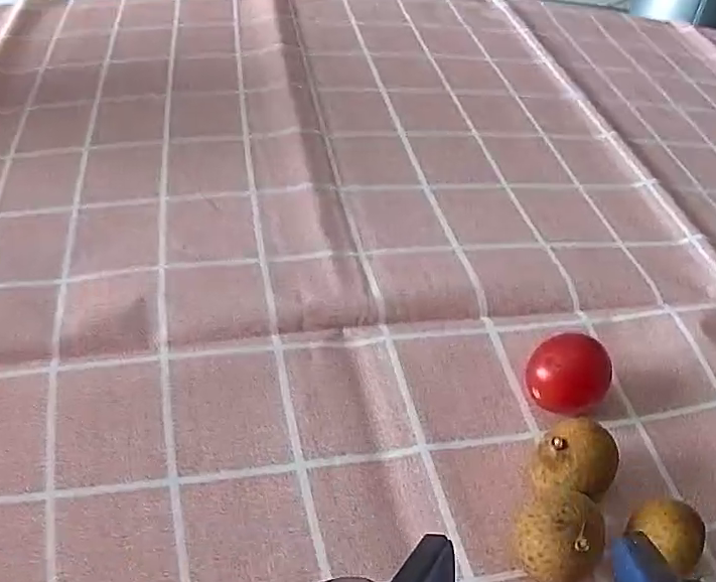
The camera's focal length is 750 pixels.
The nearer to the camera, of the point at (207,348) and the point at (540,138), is the point at (207,348).
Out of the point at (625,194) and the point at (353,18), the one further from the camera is the point at (353,18).
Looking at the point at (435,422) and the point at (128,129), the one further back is the point at (128,129).
